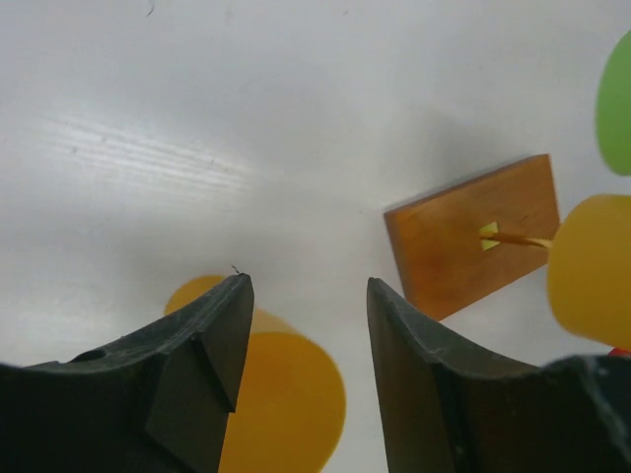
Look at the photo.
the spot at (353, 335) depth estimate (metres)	0.374
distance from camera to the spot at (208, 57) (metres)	0.298
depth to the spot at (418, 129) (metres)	0.376
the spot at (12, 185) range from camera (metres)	0.259
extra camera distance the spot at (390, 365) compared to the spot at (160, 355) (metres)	0.021
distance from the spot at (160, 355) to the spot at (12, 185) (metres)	0.265
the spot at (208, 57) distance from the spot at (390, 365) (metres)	0.287
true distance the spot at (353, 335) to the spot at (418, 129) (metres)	0.210
